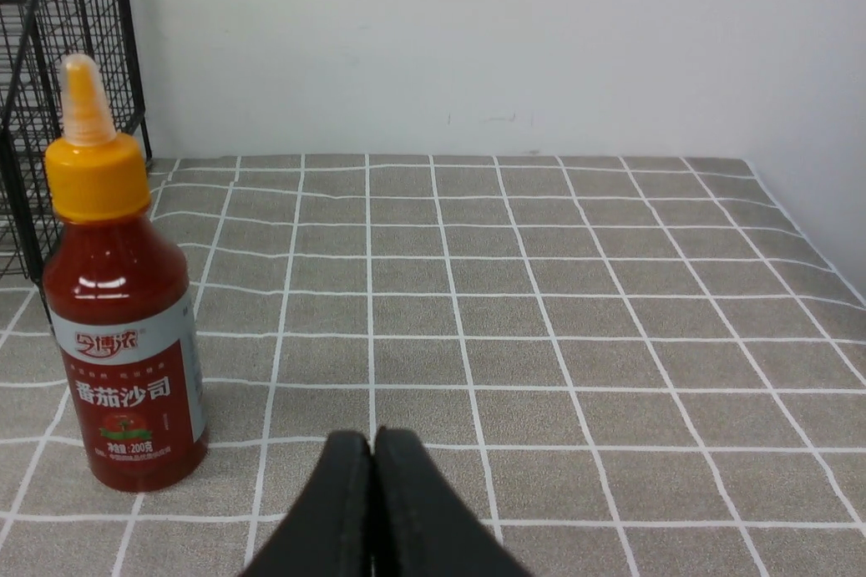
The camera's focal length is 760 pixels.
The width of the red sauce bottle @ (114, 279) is 51mm.
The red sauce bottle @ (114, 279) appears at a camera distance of 270mm.
